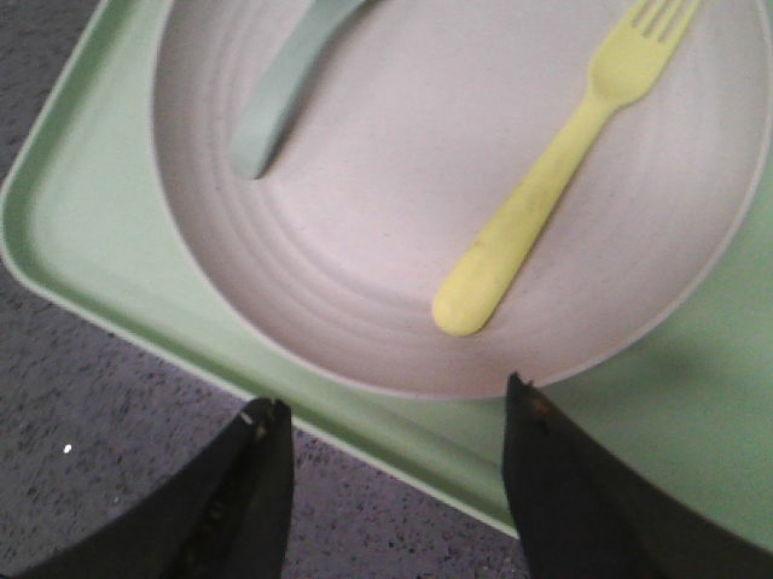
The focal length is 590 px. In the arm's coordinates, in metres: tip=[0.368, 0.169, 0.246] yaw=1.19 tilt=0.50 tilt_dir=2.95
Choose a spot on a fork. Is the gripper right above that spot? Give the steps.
Fork: pixel (629, 60)
Going straight down, the gripper lands at: (423, 401)
Gap right in the picture: about 0.084 m
Gap up in the picture: about 0.129 m
Picture right, in the arm's axes = (cos(yaw), sin(yaw)) = (cos(1.19), sin(1.19)) = (0.372, 0.928)
Picture up, in the arm's axes = (-sin(yaw), cos(yaw)) = (-0.928, 0.372)
Move = gap right * picture right + gap up * picture up = 0.084 * (0.372, 0.928) + 0.129 * (-0.928, 0.372) = (-0.088, 0.126) m
Goal = tip + move = (0.368, 0.169) + (-0.088, 0.126) = (0.280, 0.295) m
Distance to move = sqrt((-0.088)^2 + 0.126^2) = 0.154 m
Lined up (within 0.02 m)? 0.154 >= 0.02, so no
